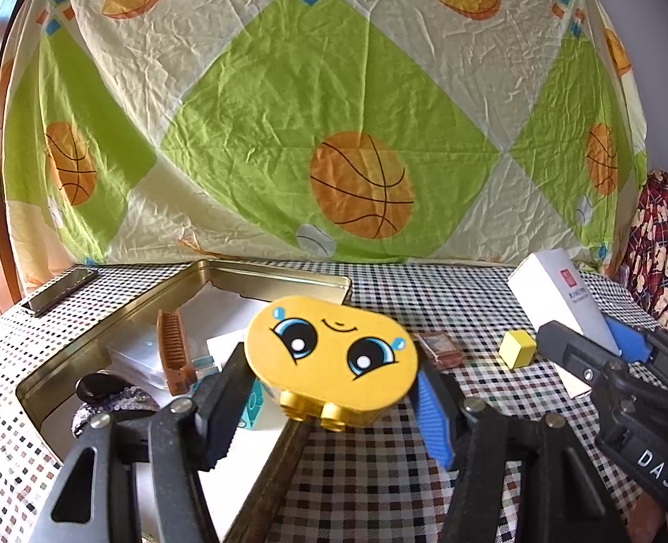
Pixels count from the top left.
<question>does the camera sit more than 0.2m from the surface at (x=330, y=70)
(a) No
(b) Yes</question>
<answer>(b) Yes</answer>
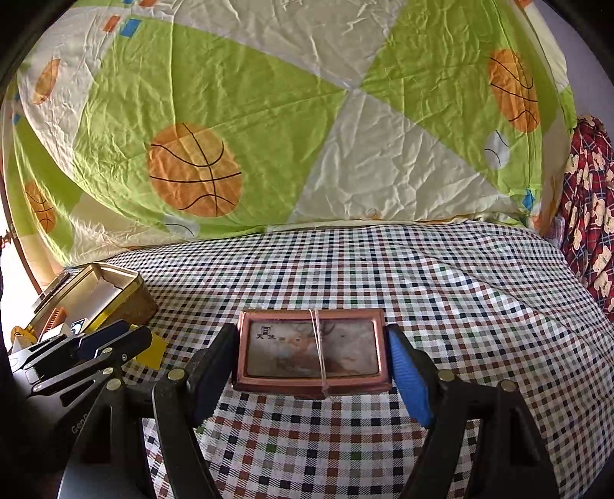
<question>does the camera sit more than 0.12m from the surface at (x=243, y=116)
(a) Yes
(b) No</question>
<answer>(a) Yes</answer>
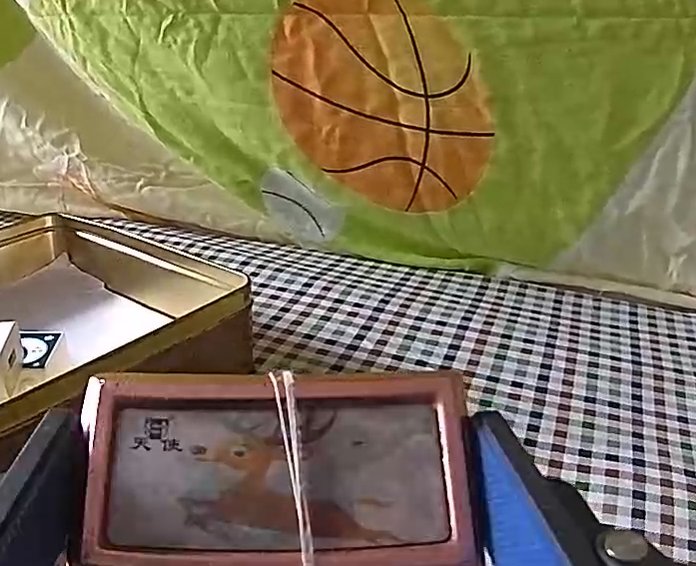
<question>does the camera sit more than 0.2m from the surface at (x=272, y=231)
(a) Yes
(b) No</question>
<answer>(a) Yes</answer>
